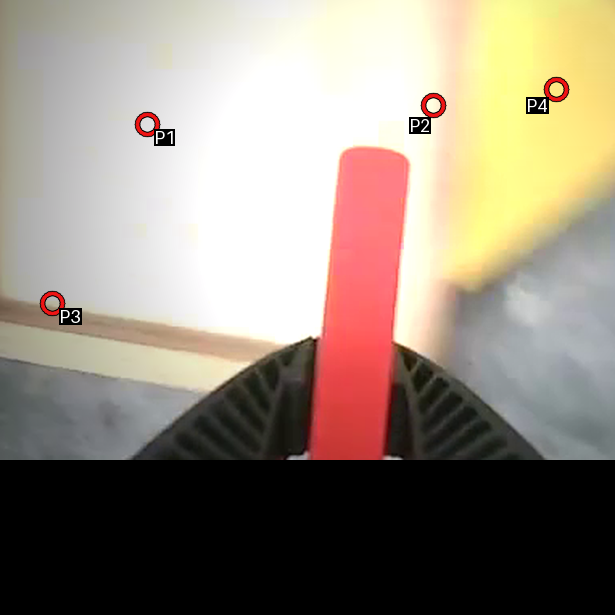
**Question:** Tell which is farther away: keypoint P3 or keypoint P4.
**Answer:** keypoint P3

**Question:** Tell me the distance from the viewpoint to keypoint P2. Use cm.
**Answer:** 16.9

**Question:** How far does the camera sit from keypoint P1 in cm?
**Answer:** 18.4

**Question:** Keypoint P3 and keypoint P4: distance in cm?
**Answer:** 14.0

